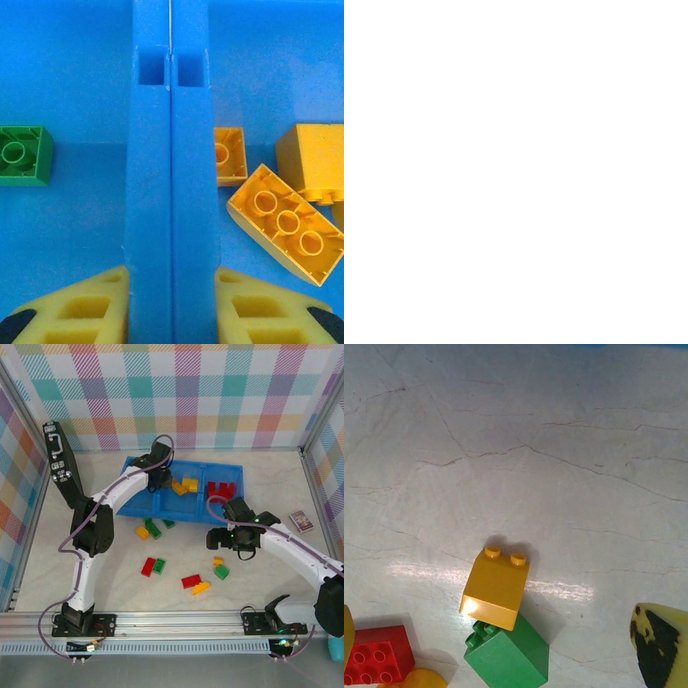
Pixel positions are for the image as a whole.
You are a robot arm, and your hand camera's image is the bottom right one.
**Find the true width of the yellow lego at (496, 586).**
1.3 in

